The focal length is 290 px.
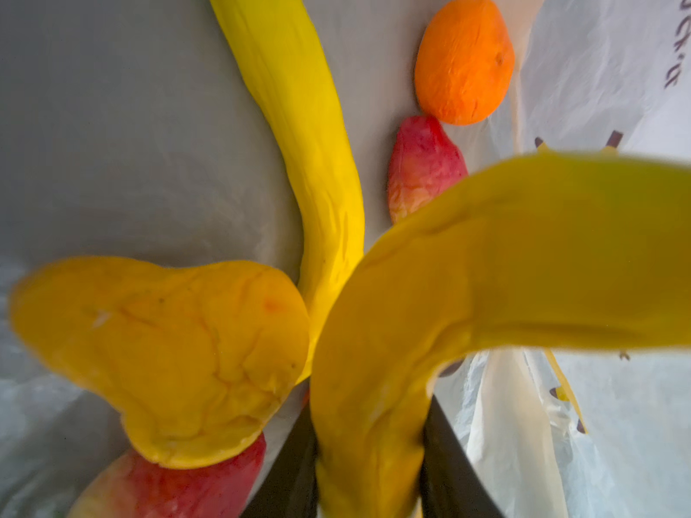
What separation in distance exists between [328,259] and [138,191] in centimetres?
7.1

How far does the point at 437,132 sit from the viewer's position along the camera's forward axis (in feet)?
0.505

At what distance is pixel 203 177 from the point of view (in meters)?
0.114

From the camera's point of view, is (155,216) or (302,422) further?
(155,216)

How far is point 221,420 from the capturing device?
0.090 m

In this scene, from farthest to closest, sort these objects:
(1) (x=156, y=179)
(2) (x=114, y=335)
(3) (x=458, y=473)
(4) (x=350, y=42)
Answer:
(4) (x=350, y=42) > (1) (x=156, y=179) > (2) (x=114, y=335) > (3) (x=458, y=473)

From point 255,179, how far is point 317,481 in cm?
10.3

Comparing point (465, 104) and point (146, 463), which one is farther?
point (465, 104)

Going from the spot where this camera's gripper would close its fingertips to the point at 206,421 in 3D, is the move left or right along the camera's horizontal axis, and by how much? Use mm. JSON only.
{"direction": "left", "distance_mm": 47}

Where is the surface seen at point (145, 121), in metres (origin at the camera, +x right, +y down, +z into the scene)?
(-0.065, -0.042, 0.100)

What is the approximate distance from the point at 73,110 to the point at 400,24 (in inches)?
5.45

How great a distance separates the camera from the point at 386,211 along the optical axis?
0.172 meters

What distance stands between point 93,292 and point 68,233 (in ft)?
0.083

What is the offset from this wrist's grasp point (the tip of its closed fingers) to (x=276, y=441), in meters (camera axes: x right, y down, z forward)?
(-0.045, 0.047, 0.074)

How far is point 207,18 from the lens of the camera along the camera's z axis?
101mm

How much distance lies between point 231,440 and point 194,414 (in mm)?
14

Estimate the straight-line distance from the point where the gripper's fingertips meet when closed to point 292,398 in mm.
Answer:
84

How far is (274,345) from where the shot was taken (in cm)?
9.5

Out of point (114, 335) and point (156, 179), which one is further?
point (156, 179)

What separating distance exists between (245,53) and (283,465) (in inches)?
4.55

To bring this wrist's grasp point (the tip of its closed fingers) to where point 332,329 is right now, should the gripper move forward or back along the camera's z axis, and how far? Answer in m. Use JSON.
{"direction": "back", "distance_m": 0.023}

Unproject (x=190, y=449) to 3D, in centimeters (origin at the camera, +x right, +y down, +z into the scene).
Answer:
(-4.5, 5.2, 8.9)

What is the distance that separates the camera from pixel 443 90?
0.144 metres

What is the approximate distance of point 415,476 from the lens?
73 millimetres

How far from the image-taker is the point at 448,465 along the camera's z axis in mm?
65

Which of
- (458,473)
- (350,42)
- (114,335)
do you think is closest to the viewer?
(458,473)

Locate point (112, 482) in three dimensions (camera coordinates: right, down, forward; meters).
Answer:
(-0.079, 0.072, 0.107)
